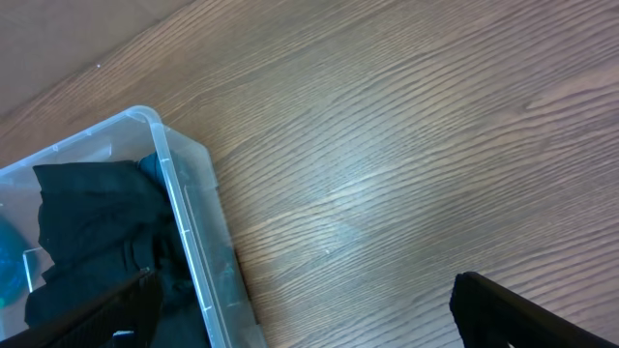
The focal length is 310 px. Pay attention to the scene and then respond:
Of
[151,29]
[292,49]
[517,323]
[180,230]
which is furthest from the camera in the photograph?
[151,29]

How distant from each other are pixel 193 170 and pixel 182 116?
4.83 inches

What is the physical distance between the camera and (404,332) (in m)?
0.394

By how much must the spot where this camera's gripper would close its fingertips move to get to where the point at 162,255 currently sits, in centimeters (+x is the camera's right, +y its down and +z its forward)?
(-16.7, 6.2, 27.0)

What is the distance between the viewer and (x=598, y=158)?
1.190 feet

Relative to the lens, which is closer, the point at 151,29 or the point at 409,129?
the point at 409,129

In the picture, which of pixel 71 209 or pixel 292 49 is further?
pixel 292 49

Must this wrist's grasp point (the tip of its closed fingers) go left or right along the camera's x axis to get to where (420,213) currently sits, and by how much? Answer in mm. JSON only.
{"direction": "right", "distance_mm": 146}

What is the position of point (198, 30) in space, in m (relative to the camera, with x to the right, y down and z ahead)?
(-0.173, -0.228, 0.500)

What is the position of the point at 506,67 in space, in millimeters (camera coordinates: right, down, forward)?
(253, -134, 394)

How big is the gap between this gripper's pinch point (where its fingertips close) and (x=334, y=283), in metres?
0.345

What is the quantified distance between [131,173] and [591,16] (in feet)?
1.932

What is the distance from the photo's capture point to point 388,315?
15.74 inches

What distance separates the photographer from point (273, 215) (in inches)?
17.55

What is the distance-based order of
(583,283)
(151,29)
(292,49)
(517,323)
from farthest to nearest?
(151,29)
(292,49)
(583,283)
(517,323)

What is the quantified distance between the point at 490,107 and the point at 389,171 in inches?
5.87

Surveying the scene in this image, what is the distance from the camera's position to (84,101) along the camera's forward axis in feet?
1.769

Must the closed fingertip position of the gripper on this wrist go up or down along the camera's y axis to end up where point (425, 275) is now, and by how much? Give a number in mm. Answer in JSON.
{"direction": "down", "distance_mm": 96}

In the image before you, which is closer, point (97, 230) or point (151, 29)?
point (97, 230)

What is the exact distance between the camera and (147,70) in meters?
0.515

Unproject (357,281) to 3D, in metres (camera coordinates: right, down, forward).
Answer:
(0.067, 0.144, 0.412)

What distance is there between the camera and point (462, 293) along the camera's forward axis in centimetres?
8.9

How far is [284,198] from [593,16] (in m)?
0.444

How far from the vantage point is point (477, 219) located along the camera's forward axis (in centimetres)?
38.6

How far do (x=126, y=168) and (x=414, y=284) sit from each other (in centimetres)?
38.5

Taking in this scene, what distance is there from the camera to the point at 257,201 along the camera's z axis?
45.3cm

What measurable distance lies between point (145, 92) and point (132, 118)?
186 millimetres
